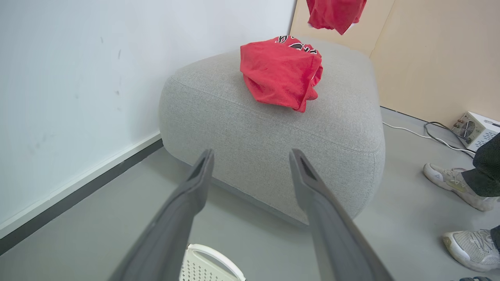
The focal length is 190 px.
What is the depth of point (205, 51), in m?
0.70
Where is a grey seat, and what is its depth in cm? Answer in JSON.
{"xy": [253, 133], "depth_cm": 38.8}
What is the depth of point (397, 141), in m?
1.02
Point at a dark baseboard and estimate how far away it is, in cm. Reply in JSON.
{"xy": [78, 191], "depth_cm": 45.8}
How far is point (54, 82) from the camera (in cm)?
34.7
